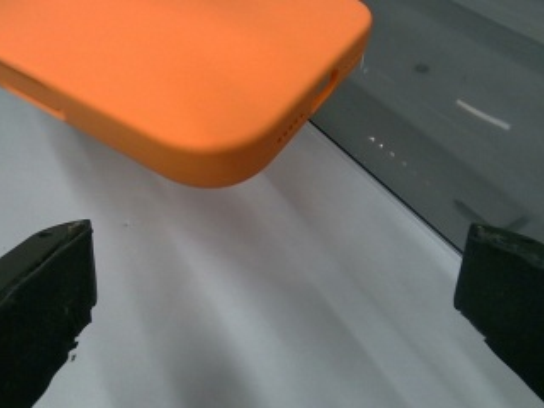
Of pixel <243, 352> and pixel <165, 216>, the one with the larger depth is pixel <165, 216>.
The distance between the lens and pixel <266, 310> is 5.3 in.
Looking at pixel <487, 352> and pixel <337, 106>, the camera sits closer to pixel <487, 352>.
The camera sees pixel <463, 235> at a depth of 6.1 in.
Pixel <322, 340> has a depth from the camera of 5.1 in.
